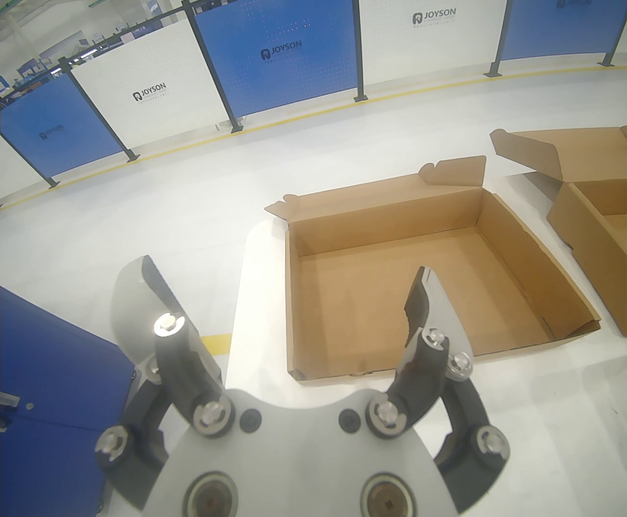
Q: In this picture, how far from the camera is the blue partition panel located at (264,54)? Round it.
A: From the viewpoint of this photo, the blue partition panel located at (264,54) is 224 centimetres away.
